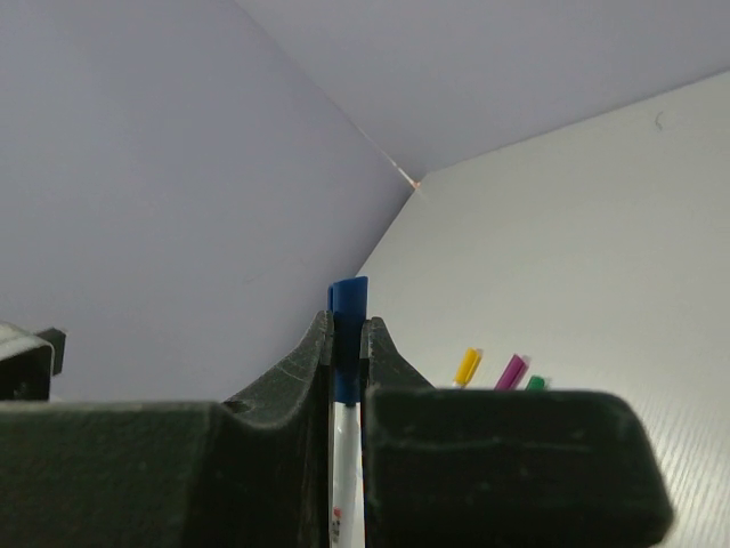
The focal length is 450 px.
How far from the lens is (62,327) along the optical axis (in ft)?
2.114

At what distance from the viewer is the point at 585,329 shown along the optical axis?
39.6 cm

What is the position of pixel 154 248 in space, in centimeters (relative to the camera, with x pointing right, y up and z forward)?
(-35.0, 3.6, 71.2)

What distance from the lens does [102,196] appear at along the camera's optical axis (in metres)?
0.676

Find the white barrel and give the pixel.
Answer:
(345,458)

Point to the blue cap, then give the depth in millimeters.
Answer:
(348,299), 141 millimeters

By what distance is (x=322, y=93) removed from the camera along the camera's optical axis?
87.8cm

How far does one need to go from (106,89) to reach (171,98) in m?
0.093

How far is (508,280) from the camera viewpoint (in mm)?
517

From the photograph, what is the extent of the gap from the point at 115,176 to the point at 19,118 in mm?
136

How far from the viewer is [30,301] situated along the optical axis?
626 millimetres

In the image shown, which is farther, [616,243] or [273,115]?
[273,115]

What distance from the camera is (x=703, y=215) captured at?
384 millimetres

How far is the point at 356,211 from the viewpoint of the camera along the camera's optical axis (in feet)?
2.986

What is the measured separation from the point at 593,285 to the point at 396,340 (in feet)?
0.870

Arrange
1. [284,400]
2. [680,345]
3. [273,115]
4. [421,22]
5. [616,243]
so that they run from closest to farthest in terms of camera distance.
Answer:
[284,400], [680,345], [616,243], [421,22], [273,115]

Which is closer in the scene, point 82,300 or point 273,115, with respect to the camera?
point 82,300

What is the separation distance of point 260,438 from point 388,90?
816mm

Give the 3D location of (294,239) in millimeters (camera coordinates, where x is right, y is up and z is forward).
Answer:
(-147, 59, 838)
